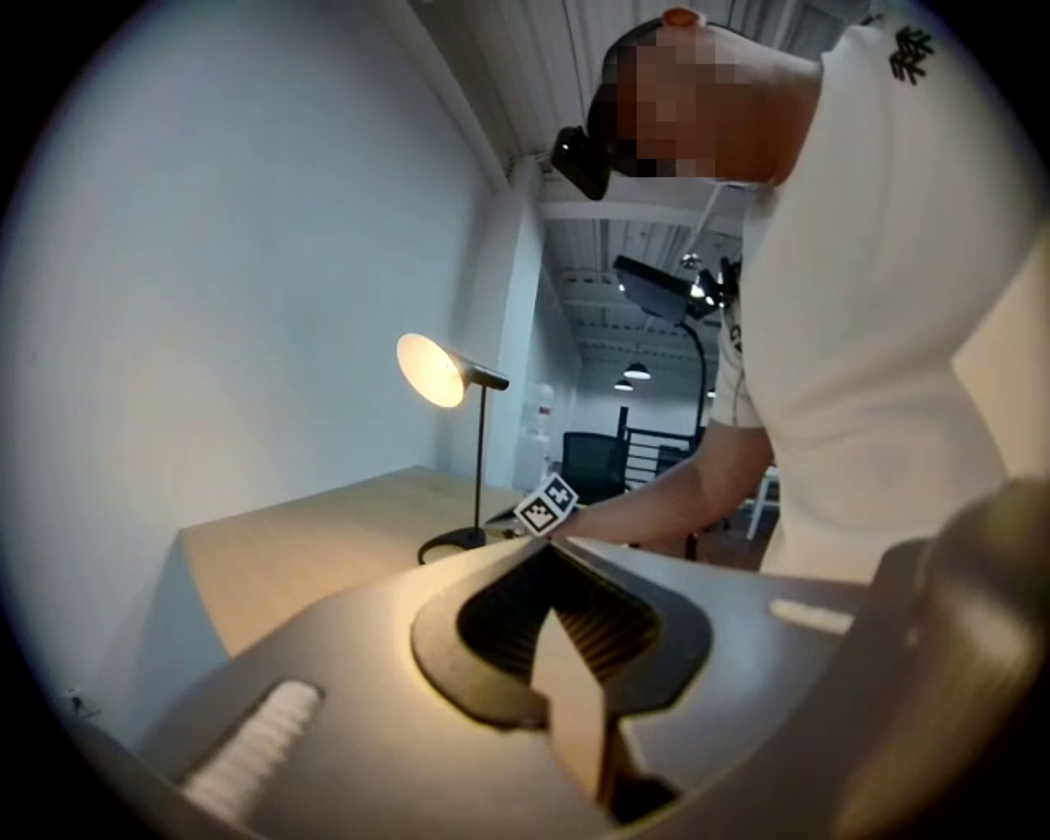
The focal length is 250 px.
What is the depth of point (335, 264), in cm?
56.8
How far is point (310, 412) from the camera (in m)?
0.604
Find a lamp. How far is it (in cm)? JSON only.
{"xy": [447, 381], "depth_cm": 44.3}
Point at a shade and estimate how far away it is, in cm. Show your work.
Position in the image: (414, 360)
Edges: (400, 339), (460, 399)
Span in the image = sqrt((460 - 400)**2 + (399 - 339)**2) = 85 px
Physical span ~ 15.3 cm
Distance from the camera = focal length * physical span / span in the image = 250 * 15.3 / 85 = 45.0 cm
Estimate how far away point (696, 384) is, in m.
3.610
